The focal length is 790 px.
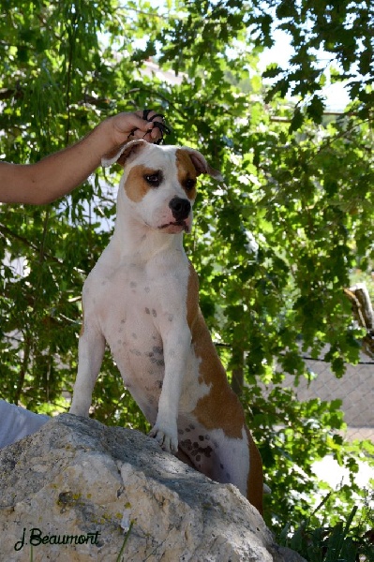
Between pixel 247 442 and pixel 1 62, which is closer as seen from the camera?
pixel 247 442

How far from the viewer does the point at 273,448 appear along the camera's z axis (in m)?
5.32

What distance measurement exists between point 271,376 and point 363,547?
9.86ft

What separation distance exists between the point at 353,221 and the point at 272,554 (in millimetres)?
3579

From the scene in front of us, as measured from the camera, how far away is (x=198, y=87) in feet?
18.6

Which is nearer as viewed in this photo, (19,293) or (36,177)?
(36,177)

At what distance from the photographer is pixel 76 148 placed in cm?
296

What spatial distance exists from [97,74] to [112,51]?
137 cm

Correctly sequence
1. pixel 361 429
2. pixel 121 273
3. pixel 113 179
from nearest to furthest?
1. pixel 121 273
2. pixel 113 179
3. pixel 361 429

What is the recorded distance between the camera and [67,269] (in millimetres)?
4934

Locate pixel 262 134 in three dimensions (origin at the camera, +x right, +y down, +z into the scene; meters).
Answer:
(0.52, -1.01, 5.48)

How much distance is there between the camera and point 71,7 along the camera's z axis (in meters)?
4.36

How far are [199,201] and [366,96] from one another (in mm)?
1667

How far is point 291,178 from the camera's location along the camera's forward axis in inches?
175

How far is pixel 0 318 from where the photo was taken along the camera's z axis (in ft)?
16.1

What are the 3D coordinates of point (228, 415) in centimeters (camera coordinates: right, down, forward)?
(15, 51, 298)

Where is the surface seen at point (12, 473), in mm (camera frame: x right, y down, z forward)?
(-443, 489, 2018)

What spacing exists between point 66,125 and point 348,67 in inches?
81.6

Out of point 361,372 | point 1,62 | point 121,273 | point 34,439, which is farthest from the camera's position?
point 361,372

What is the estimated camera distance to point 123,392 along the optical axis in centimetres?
547

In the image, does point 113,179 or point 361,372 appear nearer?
point 113,179

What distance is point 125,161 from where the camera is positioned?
2.82 metres

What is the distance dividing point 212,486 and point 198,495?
3.0 inches
